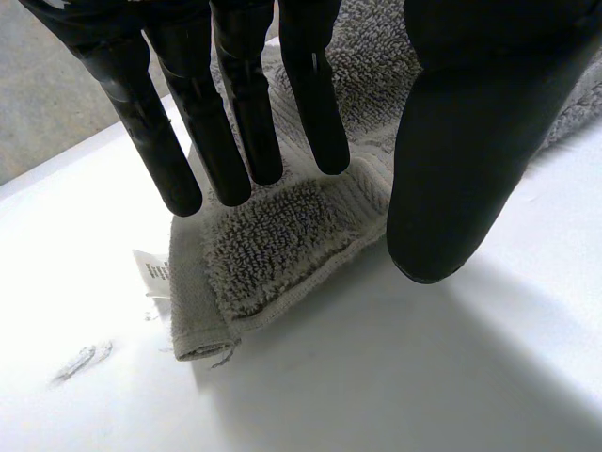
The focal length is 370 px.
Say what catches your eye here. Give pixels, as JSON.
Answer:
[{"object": "grey towel", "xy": [283, 236]}, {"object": "small white label", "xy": [152, 273]}, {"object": "white table", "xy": [423, 378]}]

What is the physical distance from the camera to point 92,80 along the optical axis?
0.582 metres

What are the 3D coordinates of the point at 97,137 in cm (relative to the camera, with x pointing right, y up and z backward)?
(-33.2, 15.0, -59.5)

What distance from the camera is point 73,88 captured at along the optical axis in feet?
1.897

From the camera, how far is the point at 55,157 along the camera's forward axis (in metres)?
0.600

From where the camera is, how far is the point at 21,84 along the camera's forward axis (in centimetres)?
55.1

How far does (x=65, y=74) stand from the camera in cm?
56.6

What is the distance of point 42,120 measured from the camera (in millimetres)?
580

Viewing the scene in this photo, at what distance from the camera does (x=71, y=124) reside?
1.960ft

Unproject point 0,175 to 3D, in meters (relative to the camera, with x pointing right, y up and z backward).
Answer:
(-0.486, 0.086, -0.589)

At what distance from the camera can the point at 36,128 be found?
58.2 cm
